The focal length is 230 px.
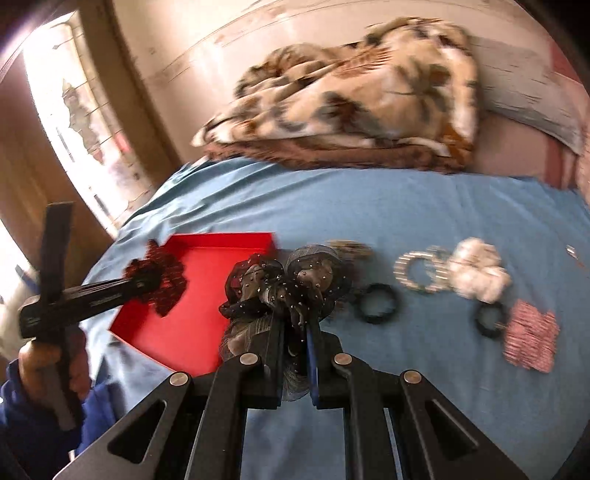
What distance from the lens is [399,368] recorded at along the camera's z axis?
19.2 centimetres

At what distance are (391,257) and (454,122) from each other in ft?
1.157

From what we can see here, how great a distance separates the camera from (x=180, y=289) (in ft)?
0.810

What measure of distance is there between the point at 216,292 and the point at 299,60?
745 mm

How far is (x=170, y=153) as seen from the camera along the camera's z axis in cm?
108.5

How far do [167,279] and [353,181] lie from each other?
15.61 inches

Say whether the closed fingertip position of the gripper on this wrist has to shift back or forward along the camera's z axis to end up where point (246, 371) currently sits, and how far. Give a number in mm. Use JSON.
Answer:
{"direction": "back", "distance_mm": 62}

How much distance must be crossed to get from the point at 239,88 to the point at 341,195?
2.099ft

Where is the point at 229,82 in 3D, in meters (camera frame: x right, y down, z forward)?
(-0.269, -0.760, 0.761)

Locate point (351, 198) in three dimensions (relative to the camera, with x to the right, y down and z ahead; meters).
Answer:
(0.115, -0.108, 0.410)

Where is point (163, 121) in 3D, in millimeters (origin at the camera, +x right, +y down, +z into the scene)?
(-728, -761, 980)

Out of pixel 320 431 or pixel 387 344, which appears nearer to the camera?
pixel 320 431

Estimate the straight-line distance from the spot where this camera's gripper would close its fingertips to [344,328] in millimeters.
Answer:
139

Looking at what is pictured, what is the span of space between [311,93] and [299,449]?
2.058 ft

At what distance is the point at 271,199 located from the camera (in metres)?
0.478

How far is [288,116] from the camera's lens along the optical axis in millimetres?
468

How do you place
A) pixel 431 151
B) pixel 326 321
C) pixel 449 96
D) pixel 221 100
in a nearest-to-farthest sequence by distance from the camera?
1. pixel 326 321
2. pixel 449 96
3. pixel 431 151
4. pixel 221 100

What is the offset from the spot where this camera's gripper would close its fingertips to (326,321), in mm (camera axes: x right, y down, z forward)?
(41, 42, 128)

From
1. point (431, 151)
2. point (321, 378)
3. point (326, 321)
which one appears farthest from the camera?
point (431, 151)

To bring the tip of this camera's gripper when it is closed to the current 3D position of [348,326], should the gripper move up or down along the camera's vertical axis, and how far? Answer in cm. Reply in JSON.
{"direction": "down", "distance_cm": 4.6}

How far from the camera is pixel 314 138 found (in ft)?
1.618

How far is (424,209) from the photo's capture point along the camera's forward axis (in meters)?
0.336

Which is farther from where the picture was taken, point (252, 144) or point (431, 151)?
point (252, 144)

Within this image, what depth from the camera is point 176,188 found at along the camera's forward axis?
661 millimetres

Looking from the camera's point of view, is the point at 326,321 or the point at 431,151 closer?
the point at 326,321

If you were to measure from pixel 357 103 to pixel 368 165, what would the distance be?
0.504 feet

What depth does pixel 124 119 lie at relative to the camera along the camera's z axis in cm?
77.2
